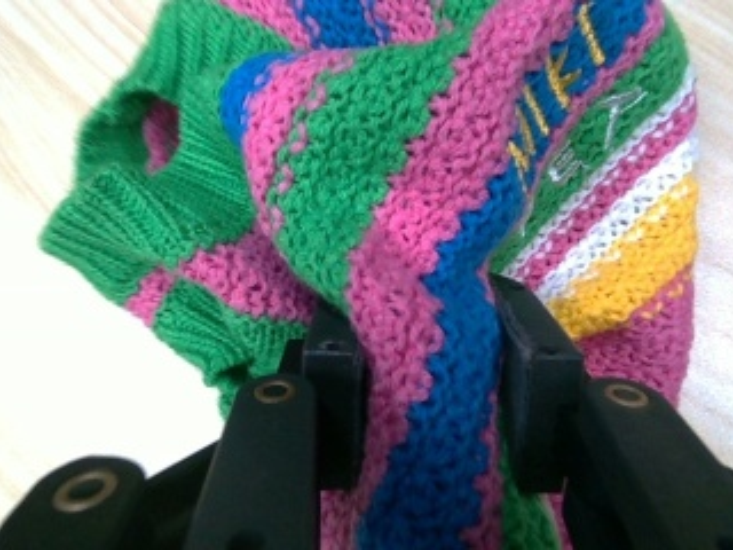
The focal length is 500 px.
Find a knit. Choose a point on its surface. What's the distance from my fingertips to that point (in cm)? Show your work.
Where the fingertips would meet: pixel (409, 303), depth ~ 11.2 cm
Knit: pixel (402, 150), depth ~ 7.8 cm
Ahead = object depth - fingertip depth = 7.8 - 11.2 = -3.4 cm
Right of the fingertips ~ -0.4 cm
Down from the fingertips ~ -2.6 cm
Straight-line distance = sqrt(ahead**2 + right**2 + down**2) = sqrt((-3.4)**2 + (-0.4)**2 + (-2.6)**2) = 4.3 cm
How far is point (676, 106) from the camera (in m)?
0.089
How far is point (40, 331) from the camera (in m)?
0.143
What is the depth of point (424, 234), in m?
0.077
